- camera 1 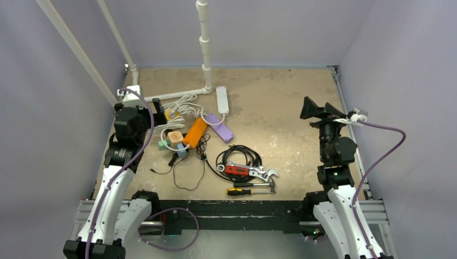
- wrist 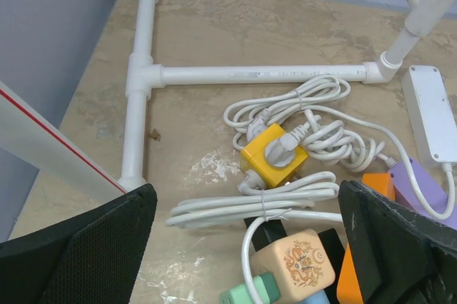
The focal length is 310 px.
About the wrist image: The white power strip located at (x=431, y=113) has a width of 2.3in.
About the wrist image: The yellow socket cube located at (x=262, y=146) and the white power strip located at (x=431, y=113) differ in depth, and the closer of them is the yellow socket cube.
